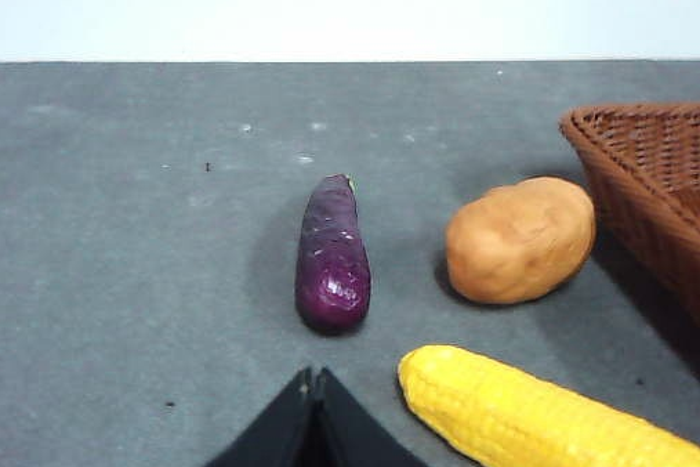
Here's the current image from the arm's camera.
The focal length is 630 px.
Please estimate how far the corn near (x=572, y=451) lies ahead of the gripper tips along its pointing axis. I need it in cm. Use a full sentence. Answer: Measured along the approach axis, the fingertips are short of the corn near (x=572, y=451) by 7 cm.
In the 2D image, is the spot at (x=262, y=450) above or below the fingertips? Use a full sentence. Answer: The spot at (x=262, y=450) appears below the fingertips in the 2D image.
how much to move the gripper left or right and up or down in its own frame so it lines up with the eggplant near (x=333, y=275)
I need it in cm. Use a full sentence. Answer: The sideways and vertical offset from the gripper's axis to the eggplant near (x=333, y=275) is 1 cm to the right and 4 cm down.
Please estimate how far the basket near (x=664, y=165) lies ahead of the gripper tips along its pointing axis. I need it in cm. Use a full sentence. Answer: Measured along the approach axis, the fingertips are short of the basket near (x=664, y=165) by 33 cm.
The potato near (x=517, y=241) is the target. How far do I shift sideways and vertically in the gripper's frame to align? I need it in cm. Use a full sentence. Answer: Aligning the claw with the potato near (x=517, y=241) in gripper coordinates takes 10 cm to the right and 3 cm down.
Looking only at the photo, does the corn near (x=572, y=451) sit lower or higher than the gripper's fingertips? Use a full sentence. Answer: In the photo, the corn near (x=572, y=451) appears lower than the gripper's fingertips.
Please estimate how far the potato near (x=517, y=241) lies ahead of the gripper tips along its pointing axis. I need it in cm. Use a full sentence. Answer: Measured along the approach axis, the fingertips are short of the potato near (x=517, y=241) by 19 cm.
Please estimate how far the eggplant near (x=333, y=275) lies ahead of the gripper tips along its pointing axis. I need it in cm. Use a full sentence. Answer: Measured along the approach axis, the fingertips are short of the eggplant near (x=333, y=275) by 17 cm.
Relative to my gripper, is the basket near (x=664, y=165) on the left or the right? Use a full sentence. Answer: In this image, the basket near (x=664, y=165) sits on the gripper's right.
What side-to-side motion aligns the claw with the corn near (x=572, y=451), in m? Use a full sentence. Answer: Relative to the jaws, the side-to-side position of the corn near (x=572, y=451) is 0.09 m to the right.
